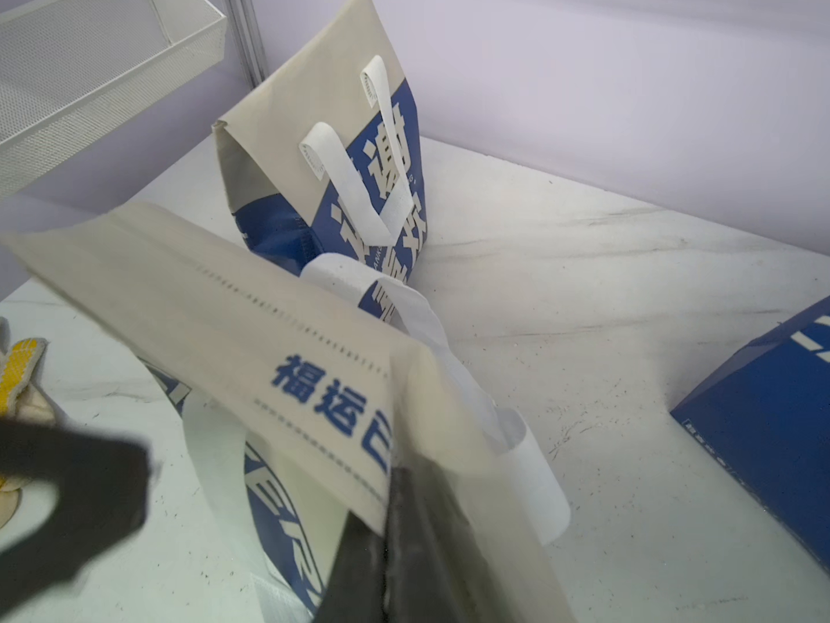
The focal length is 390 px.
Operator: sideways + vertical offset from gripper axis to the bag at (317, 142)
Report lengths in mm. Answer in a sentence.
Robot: You'd move 47 millimetres left and 41 millimetres up.
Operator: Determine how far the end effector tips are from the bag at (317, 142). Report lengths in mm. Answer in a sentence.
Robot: Distance is 220 millimetres.
